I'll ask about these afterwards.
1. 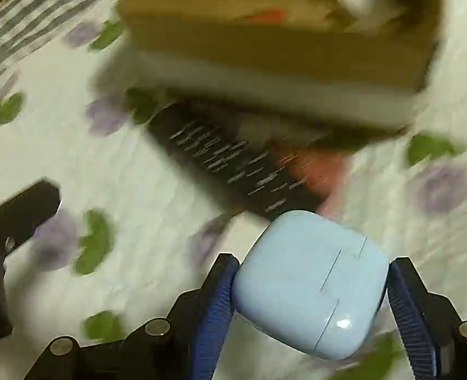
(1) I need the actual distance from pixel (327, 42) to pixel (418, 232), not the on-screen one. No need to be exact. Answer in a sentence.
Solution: I get 13 centimetres.
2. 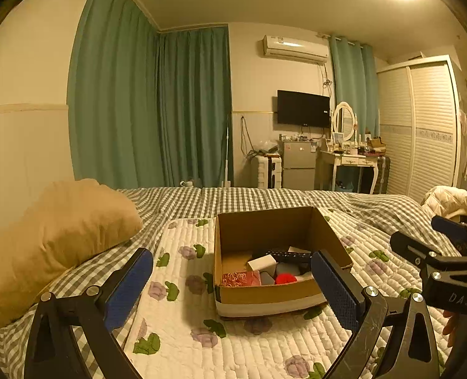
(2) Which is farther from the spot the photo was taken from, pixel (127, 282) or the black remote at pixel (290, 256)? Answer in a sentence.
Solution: I'd go with the black remote at pixel (290, 256).
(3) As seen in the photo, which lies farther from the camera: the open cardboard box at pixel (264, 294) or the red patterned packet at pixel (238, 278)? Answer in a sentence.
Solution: My answer is the red patterned packet.
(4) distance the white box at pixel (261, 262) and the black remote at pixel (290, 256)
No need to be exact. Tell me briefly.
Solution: About 6 centimetres, straight-line.
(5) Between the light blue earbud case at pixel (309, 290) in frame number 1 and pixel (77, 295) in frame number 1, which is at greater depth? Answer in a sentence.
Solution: It would be pixel (77, 295) in frame number 1.
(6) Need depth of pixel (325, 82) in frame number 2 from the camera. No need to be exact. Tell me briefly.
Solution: Roughly 214 centimetres from the viewpoint.
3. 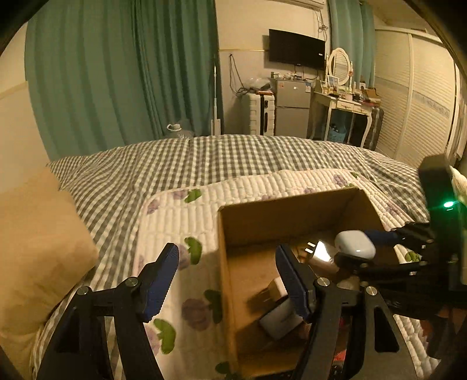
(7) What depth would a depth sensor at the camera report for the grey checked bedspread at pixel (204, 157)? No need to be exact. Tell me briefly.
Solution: 46 centimetres or so.
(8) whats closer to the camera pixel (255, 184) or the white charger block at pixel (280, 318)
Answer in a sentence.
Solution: The white charger block at pixel (280, 318) is closer.
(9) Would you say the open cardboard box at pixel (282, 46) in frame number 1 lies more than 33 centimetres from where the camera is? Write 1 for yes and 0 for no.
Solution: 0
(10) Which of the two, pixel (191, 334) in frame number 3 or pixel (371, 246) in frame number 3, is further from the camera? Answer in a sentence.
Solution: It would be pixel (191, 334) in frame number 3.
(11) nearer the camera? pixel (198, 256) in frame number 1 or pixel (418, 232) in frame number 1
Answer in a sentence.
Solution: Pixel (418, 232) in frame number 1 is closer.
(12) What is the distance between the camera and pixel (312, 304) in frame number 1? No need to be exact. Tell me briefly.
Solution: Roughly 10 centimetres from the viewpoint.
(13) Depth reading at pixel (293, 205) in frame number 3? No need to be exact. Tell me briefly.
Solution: Estimated at 22 centimetres.
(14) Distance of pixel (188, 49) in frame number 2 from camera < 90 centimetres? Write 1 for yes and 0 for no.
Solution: 0
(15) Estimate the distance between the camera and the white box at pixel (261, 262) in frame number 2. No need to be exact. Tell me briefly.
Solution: 34 centimetres, roughly.
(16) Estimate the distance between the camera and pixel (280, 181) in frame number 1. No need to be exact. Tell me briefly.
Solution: About 22 centimetres.
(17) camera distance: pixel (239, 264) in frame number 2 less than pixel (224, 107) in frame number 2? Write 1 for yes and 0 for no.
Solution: 1
